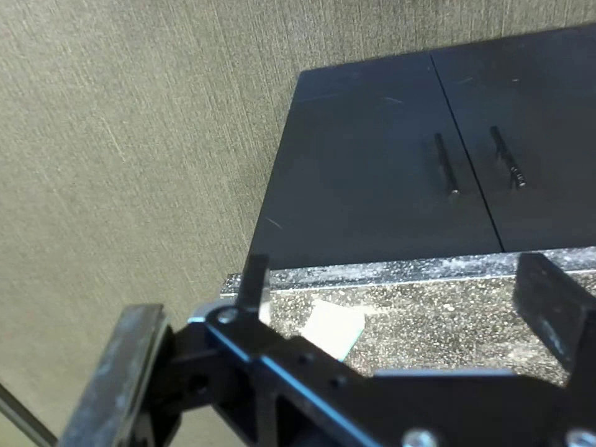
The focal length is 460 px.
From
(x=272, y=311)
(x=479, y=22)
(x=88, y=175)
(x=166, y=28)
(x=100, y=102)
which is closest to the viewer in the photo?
(x=272, y=311)

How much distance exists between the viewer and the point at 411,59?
104.2cm

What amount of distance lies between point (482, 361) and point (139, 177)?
4.028 ft

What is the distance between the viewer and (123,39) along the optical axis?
4.033ft

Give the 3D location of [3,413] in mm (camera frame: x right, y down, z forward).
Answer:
(-1565, 1011, 2483)

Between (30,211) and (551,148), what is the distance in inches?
64.71

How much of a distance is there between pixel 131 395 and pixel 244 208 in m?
1.408

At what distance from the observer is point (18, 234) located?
1.717 meters

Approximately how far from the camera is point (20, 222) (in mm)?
1677

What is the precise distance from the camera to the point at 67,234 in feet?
5.504

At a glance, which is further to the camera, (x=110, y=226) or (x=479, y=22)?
(x=110, y=226)

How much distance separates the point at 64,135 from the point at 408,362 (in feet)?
4.264

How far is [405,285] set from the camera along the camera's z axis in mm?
485

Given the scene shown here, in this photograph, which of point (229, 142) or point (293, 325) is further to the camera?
point (229, 142)

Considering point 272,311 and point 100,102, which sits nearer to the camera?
point 272,311

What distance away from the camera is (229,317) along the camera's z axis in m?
0.114

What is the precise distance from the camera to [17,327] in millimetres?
2057

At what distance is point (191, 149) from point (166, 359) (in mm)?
1337

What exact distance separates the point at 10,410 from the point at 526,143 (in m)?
2.765

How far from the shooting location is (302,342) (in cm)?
9.6

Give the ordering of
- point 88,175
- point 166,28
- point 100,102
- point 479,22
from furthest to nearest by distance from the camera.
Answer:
point 88,175 → point 100,102 → point 166,28 → point 479,22

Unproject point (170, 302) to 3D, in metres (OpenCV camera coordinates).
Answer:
(-0.500, 0.309, 1.807)

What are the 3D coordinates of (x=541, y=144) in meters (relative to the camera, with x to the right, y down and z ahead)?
(0.351, -0.113, 0.645)
